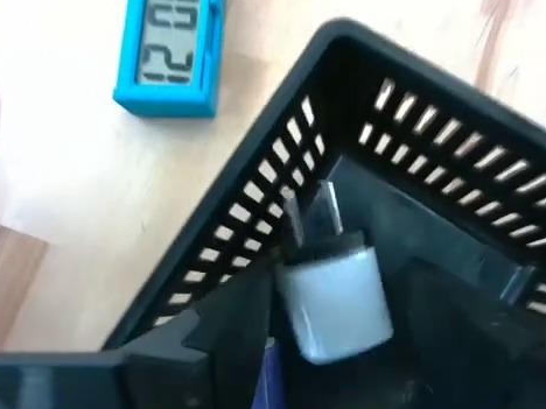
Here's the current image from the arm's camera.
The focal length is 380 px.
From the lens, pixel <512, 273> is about 13.0cm away.
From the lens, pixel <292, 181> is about 12.3cm away.
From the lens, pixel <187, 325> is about 6.8cm away.
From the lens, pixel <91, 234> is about 15.2cm away.
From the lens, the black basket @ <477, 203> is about 12.1cm away.
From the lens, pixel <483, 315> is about 6.8cm away.
